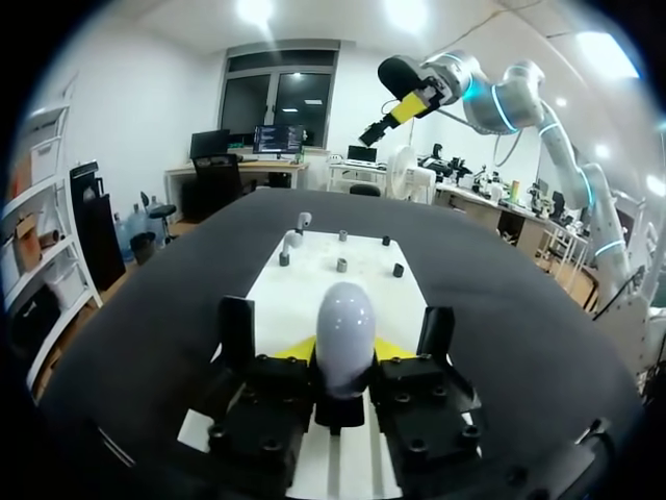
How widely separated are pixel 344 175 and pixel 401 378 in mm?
2428

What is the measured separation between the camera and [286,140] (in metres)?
2.129

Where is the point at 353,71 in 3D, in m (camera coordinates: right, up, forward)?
(0.131, 2.325, 2.054)

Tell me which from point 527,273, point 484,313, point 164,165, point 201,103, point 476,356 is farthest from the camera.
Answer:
point 201,103

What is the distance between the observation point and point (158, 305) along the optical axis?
14.3 centimetres

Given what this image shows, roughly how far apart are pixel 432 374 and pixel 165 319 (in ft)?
0.633

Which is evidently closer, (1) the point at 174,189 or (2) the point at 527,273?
(2) the point at 527,273

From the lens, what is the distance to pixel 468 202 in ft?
4.329

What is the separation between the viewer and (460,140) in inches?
89.89

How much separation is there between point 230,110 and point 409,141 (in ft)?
8.365

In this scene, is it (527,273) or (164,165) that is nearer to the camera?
(527,273)

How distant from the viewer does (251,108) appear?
2.372m

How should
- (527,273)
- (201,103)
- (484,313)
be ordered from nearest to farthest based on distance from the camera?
(484,313) → (527,273) → (201,103)

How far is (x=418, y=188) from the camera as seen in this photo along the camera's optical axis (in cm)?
113.8

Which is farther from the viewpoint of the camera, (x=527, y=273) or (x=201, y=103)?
(x=201, y=103)

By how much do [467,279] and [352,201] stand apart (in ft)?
1.253

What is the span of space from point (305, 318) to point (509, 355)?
17.6 centimetres

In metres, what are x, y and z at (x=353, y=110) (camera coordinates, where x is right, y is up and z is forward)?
(0.128, 1.789, 2.303)

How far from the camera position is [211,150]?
7.046 ft

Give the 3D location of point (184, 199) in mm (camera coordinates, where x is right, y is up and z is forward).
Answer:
(-2168, 759, 2361)

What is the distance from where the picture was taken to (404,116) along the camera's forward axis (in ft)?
0.680

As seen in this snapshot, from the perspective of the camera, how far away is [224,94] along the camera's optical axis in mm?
2211

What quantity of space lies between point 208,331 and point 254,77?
3458 millimetres
